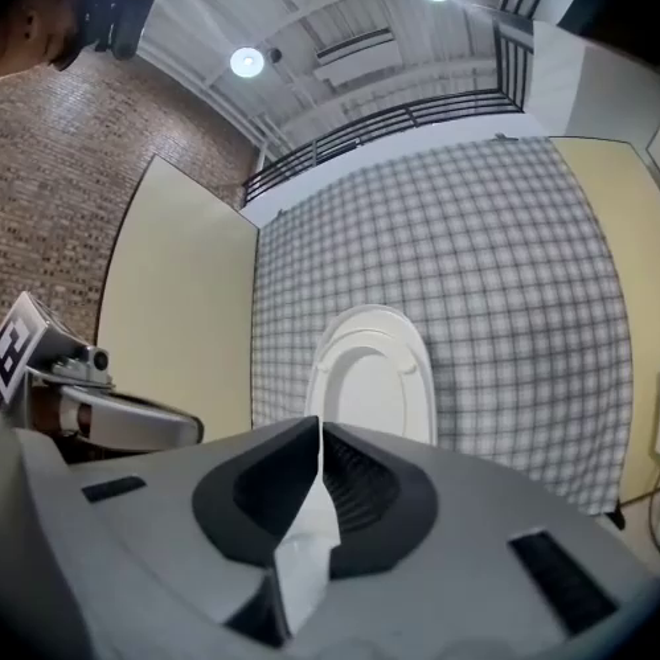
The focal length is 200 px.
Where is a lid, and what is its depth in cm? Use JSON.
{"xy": [371, 378], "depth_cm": 56.6}
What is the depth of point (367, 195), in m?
0.881
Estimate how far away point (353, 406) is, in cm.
56.9
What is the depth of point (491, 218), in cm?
58.1
